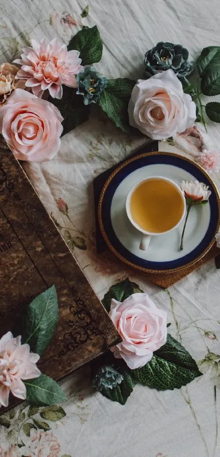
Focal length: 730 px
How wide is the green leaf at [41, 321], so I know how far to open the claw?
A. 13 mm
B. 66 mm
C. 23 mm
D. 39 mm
D.
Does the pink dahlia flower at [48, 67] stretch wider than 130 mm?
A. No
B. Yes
A.
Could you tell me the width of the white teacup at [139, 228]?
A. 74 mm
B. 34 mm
A.
